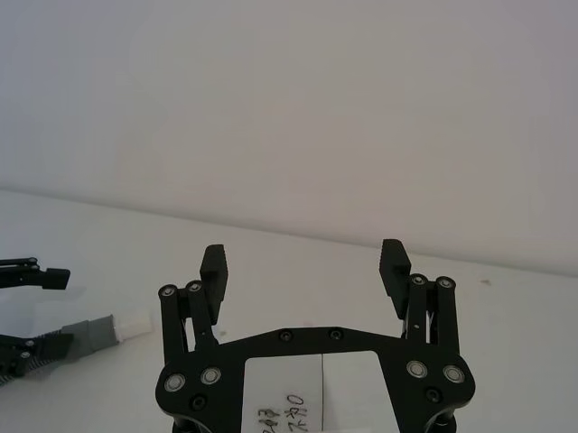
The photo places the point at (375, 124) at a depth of 14 inches.
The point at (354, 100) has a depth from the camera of 14 inches.
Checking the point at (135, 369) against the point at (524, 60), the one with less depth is the point at (135, 369).
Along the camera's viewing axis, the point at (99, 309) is 12 inches out.
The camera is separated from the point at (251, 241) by 16 inches.
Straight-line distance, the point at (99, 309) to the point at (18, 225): 8 inches.
